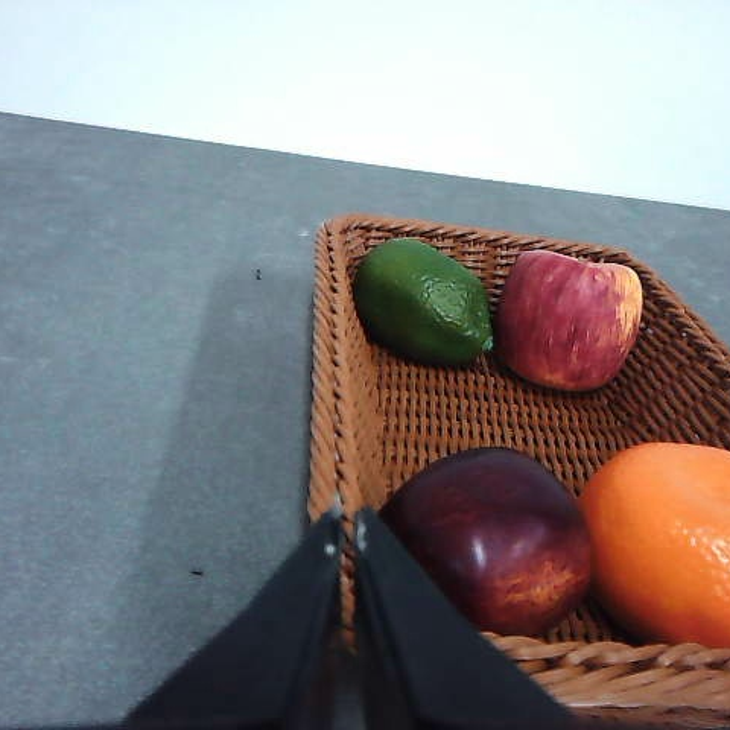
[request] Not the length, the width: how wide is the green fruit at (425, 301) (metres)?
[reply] 0.060 metres
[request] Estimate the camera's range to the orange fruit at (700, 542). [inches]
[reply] 8.3 inches
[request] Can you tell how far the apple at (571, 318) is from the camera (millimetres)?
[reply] 335 millimetres
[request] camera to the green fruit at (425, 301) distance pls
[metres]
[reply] 0.350 metres
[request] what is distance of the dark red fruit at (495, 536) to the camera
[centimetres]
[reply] 20.0 centimetres
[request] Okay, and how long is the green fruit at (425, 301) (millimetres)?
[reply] 84 millimetres
